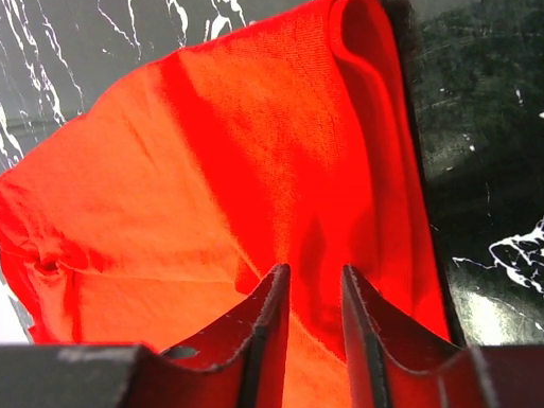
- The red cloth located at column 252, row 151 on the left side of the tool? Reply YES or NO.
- YES.
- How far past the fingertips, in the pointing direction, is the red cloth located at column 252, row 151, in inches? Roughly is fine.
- The red cloth located at column 252, row 151: 2 in.
